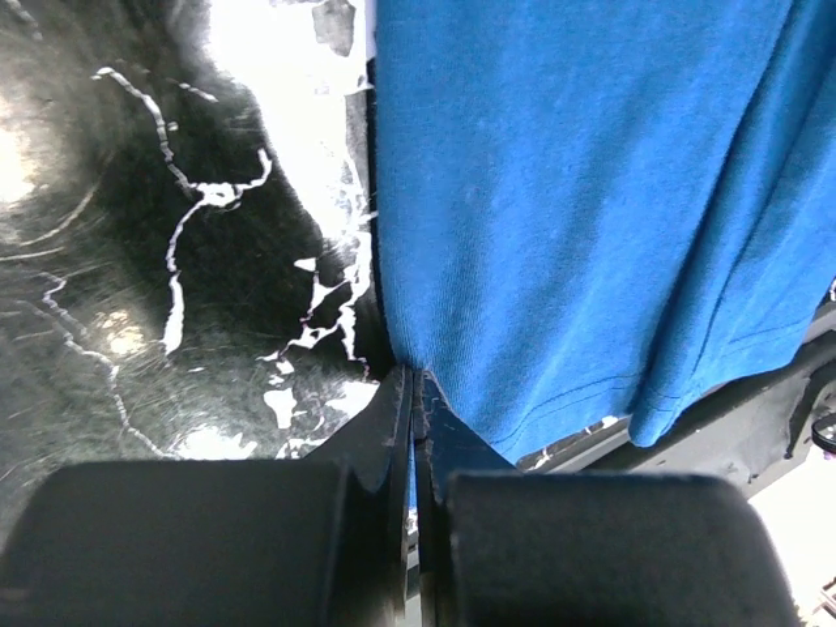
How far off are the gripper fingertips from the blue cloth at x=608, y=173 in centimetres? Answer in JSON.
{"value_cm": 8.1}
